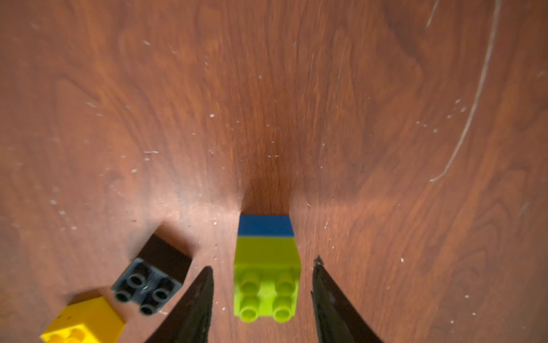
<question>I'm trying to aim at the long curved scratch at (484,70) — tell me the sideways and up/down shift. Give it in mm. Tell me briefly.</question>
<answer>Shift 109 mm right and 87 mm up.</answer>
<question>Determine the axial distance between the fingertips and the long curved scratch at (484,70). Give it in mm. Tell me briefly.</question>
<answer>46 mm forward.</answer>
